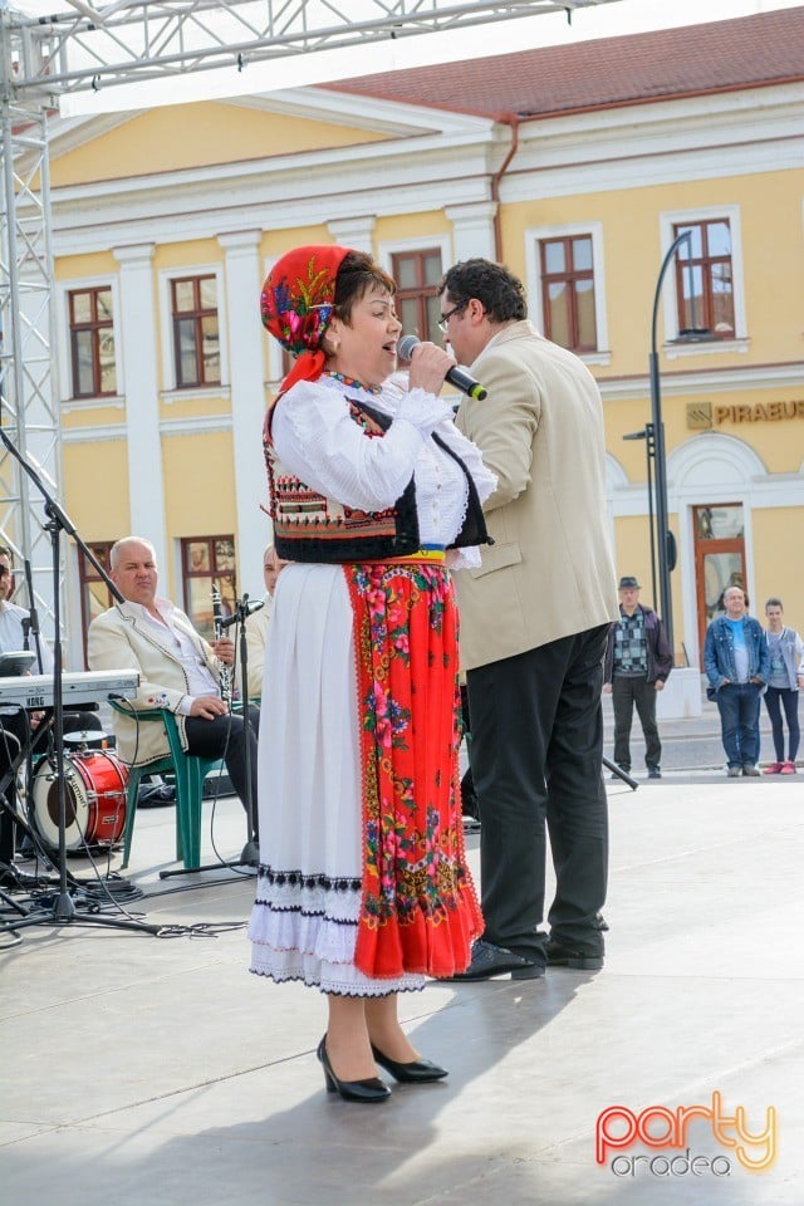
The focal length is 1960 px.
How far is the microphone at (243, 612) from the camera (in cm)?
821.9
